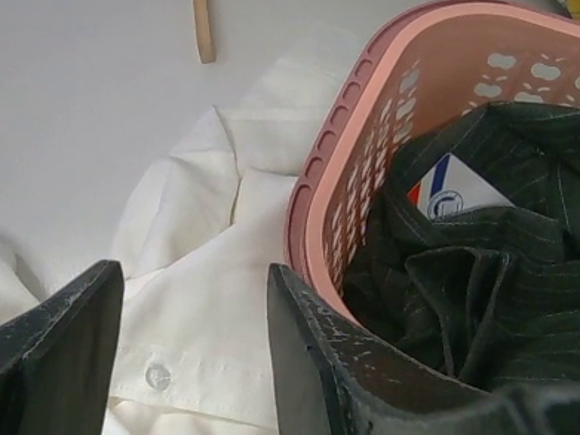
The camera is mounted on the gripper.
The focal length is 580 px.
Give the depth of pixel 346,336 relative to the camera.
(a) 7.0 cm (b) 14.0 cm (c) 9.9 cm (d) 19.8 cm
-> (c) 9.9 cm
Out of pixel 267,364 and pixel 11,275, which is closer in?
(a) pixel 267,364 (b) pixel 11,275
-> (a) pixel 267,364
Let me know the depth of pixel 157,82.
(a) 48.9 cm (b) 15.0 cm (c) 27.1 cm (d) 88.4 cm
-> (a) 48.9 cm
